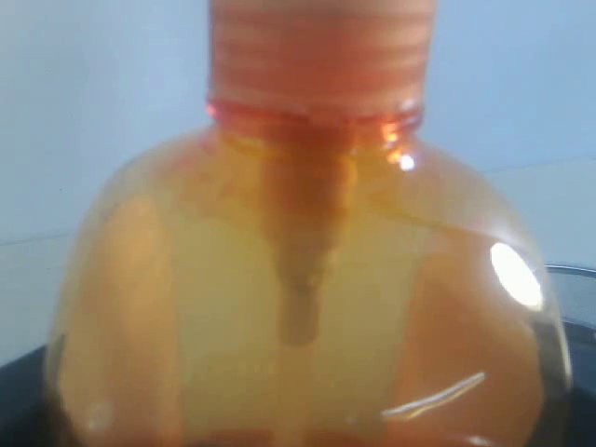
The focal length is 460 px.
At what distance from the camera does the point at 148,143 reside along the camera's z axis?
425 millimetres

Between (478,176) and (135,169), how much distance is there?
1.299 ft

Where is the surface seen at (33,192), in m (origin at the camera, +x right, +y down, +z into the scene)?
(-0.232, -0.009, 0.410)

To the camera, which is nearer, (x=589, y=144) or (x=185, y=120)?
(x=185, y=120)

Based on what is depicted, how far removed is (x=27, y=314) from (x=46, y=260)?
0.066m

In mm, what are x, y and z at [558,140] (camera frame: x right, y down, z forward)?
(354, -85, 625)

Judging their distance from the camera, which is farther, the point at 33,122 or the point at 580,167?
the point at 580,167

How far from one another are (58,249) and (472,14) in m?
0.455

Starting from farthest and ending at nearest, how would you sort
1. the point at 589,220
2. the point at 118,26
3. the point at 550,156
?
the point at 550,156 > the point at 589,220 > the point at 118,26

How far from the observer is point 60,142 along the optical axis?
15.59 inches

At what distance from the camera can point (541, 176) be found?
604mm

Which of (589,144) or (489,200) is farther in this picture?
(589,144)

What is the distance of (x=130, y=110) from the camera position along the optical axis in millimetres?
404

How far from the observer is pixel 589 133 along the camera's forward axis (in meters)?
0.641

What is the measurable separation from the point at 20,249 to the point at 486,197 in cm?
46.7

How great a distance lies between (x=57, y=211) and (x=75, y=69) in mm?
133

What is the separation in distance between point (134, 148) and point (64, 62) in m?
0.090

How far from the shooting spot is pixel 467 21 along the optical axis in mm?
478

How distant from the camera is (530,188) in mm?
568

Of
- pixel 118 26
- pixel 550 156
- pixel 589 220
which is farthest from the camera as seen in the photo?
pixel 550 156

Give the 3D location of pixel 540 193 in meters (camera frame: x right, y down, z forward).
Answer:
(0.295, -0.012, 0.559)

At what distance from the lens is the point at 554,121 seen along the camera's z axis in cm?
60.2

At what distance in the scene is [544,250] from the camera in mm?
440
